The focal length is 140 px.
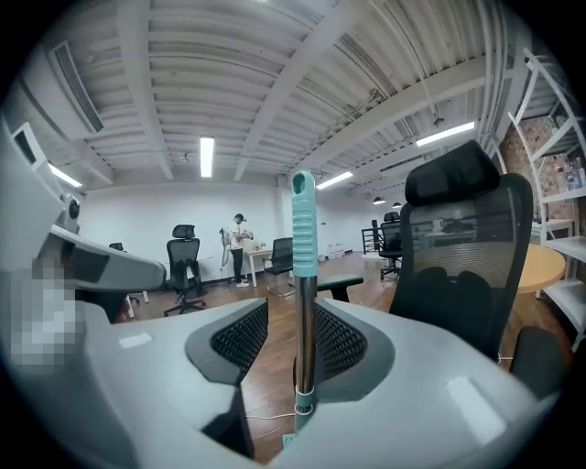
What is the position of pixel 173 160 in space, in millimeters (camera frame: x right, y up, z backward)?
(-2691, 1618, -2332)

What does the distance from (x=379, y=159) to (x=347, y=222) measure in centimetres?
275.7

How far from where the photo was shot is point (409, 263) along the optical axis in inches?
17.01

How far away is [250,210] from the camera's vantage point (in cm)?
363.8

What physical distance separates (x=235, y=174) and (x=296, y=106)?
7.225 ft

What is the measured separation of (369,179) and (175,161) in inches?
239.10

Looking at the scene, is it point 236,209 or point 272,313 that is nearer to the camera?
point 272,313

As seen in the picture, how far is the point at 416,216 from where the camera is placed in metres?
0.431

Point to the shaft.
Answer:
(304,329)

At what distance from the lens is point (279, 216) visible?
4.097m

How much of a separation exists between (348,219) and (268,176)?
142.64 inches

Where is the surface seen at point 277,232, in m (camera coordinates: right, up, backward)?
(-0.429, -0.001, -4.046)

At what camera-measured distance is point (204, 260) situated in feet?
9.628

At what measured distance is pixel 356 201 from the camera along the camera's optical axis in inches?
227.85

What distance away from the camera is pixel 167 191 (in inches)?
98.60

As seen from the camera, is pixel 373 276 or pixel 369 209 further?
pixel 369 209

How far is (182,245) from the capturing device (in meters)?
1.470

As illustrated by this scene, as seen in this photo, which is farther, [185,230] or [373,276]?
[373,276]
